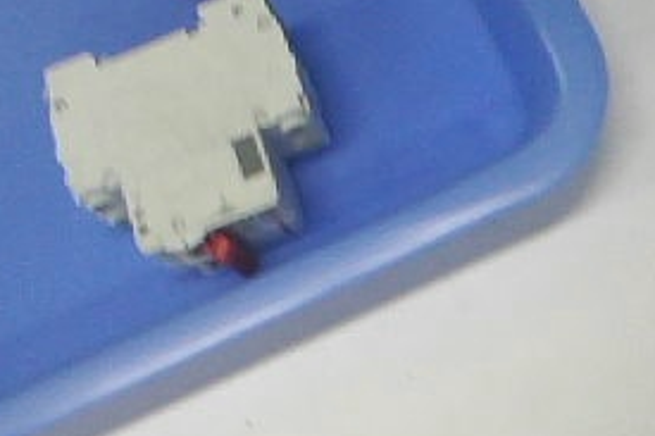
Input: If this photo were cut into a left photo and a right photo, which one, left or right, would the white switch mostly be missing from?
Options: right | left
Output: right
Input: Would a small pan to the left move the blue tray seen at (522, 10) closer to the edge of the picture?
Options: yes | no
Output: yes
